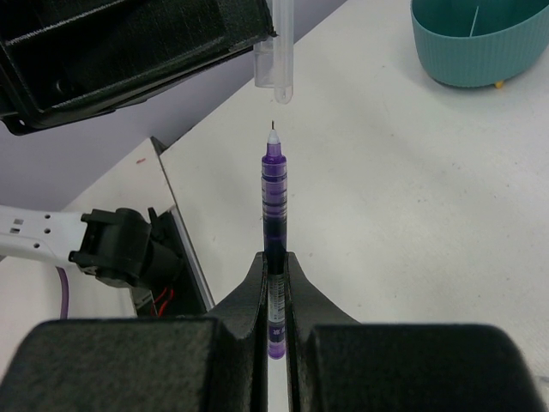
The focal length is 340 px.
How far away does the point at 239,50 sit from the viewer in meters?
0.098

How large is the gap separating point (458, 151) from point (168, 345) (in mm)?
432

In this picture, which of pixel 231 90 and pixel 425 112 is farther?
pixel 231 90

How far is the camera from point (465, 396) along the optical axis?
1.18 inches

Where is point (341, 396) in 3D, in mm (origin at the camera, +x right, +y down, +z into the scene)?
(5, 17, 30)

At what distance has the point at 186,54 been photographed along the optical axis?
100 mm

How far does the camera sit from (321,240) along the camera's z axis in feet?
1.397

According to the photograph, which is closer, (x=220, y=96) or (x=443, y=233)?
(x=443, y=233)

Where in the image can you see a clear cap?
(278, 65)

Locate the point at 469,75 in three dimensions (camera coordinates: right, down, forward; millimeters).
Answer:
(217, -156, 384)

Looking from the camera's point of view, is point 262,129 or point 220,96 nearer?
point 262,129

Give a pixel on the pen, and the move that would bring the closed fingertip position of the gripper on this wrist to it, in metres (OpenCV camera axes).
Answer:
[274, 192], offset (-0.001, -0.025, -0.026)

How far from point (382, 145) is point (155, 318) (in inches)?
17.42

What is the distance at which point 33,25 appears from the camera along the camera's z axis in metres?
0.105

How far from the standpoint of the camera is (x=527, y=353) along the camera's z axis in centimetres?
29.6

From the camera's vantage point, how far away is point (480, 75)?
14.97 inches

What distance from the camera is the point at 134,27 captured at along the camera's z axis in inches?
3.92

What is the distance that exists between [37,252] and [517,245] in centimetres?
49.8

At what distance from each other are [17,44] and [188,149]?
524mm
